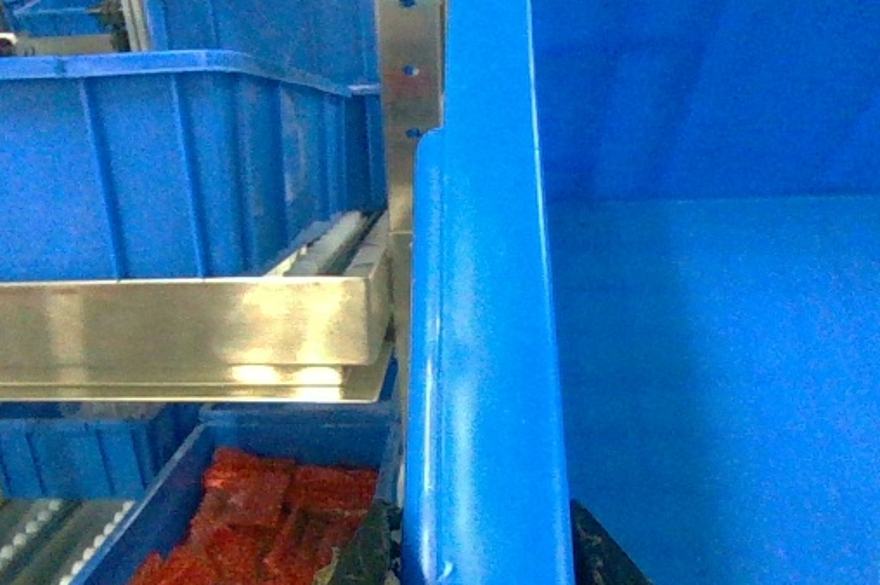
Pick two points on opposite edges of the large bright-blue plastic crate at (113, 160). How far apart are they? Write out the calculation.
True size ~ 15.0 cm
Opposite edges: (111, 55), (116, 277)
Size in pixels = sqrt((116 - 111)**2 + (277 - 55)**2) = 222 px
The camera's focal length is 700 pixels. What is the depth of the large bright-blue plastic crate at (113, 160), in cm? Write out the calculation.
Depth = focal length * true size / size in pixels = 700 * 15.0 / 222 = 47.3 cm
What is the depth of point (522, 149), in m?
0.101
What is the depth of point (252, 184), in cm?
54.7
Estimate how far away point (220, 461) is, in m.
1.060
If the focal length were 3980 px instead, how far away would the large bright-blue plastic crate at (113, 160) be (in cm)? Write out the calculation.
Depth = focal length * true size / size in pixels = 3980 * 15.0 / 222 = 268.9 cm
